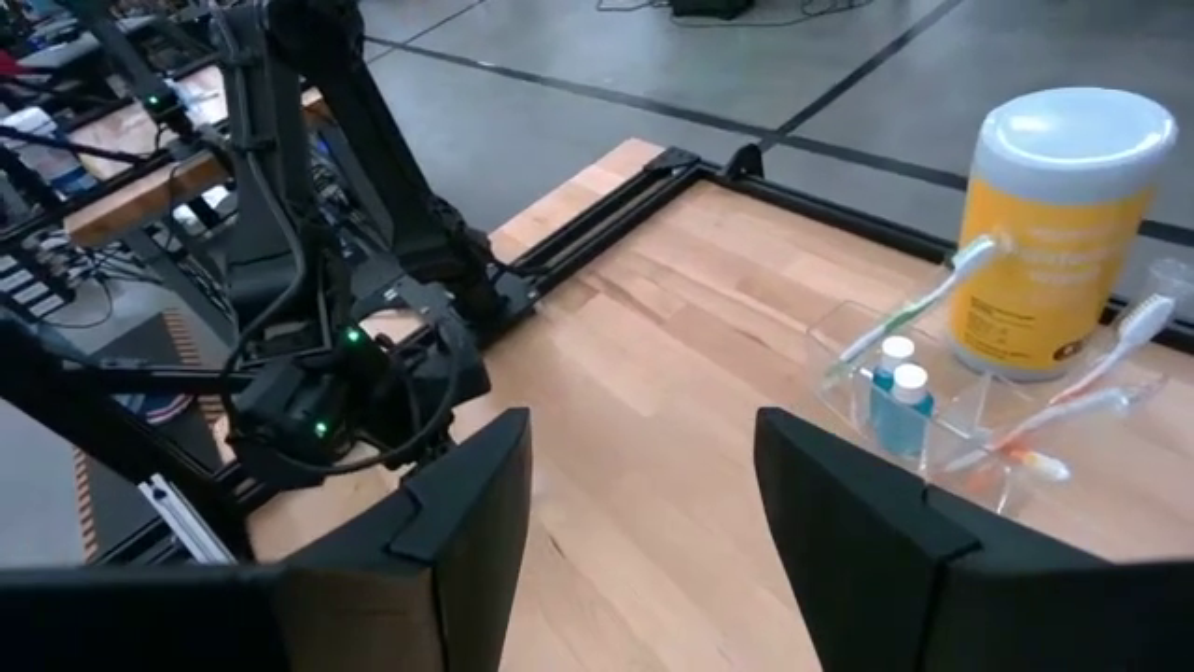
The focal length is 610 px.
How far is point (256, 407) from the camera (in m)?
0.373
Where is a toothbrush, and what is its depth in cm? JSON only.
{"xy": [976, 254], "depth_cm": 43.2}
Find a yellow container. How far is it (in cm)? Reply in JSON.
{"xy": [1075, 142], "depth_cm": 39.2}
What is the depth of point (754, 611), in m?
0.449
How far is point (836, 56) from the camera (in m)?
2.802
